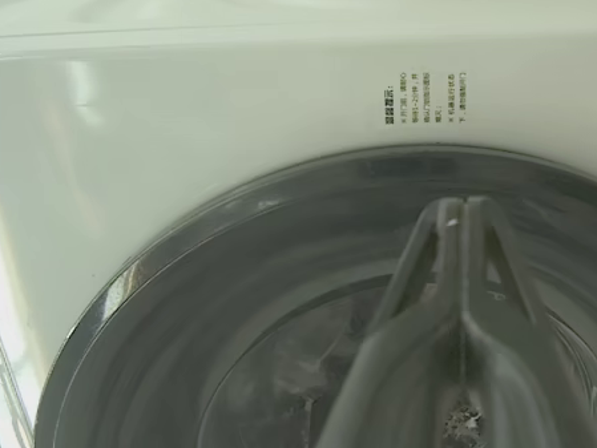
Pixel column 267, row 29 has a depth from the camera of 39.4 cm.
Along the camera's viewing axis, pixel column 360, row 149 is 38.3 cm out.
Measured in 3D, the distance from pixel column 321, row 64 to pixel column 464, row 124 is 8.7 cm.
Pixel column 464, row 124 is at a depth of 37.3 cm.
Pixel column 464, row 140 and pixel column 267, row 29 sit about 12.9 cm from each other.
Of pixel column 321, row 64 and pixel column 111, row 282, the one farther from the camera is pixel column 111, row 282.
